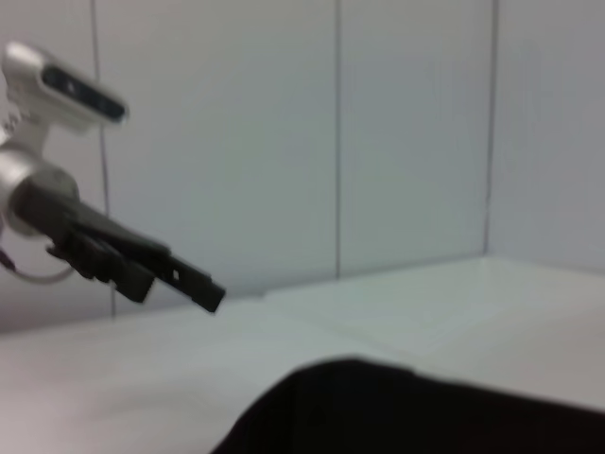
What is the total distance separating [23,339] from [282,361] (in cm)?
33.3

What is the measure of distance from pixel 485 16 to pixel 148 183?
2.487ft

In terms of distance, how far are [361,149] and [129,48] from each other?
0.429 meters

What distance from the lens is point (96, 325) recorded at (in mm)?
766

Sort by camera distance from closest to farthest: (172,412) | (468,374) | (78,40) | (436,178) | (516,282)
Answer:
(172,412)
(468,374)
(78,40)
(516,282)
(436,178)

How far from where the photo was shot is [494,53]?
46.63 inches

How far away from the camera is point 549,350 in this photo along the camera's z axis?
672 millimetres

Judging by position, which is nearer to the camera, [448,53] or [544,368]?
[544,368]

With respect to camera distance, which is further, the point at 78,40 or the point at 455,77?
the point at 455,77

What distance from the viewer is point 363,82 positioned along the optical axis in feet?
3.375

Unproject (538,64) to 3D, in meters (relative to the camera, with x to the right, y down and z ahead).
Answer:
(0.448, -0.318, 1.123)

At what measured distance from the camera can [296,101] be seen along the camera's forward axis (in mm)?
966

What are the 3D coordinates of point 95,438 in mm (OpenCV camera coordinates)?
(-171, 169, 466)

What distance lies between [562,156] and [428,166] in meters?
0.251

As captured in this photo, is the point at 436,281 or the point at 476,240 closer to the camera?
the point at 436,281

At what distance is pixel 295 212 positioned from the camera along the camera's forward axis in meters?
0.990

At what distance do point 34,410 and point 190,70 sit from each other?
542mm

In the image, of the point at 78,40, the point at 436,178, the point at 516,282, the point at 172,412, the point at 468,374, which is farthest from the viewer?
the point at 436,178

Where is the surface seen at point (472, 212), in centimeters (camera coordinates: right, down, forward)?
(34.6, -3.4, 121.0)

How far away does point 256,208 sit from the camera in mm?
952

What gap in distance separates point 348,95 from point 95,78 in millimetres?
424

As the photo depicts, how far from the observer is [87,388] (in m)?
0.565

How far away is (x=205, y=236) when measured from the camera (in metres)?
0.914
